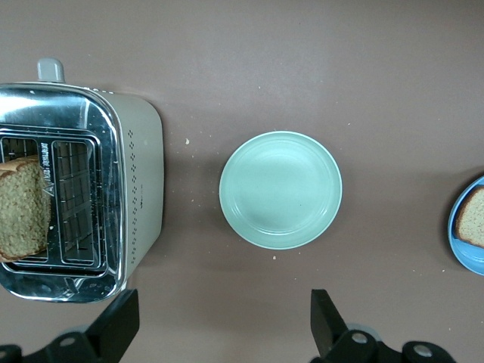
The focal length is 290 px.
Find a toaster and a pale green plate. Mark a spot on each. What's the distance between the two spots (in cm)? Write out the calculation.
Toaster: pixel (82, 190), depth ≈ 35.1 cm
Pale green plate: pixel (281, 190), depth ≈ 49.2 cm
Gap across the image ≈ 25.7 cm
Depth gap = 49.2 − 35.1 = 14.1 cm
Total distance = √(gap across the image² + depth gap²) = √(25.7² + 14.1²) = 29.3 cm
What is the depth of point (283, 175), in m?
0.486
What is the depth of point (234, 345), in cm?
57.1
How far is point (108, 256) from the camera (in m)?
0.329
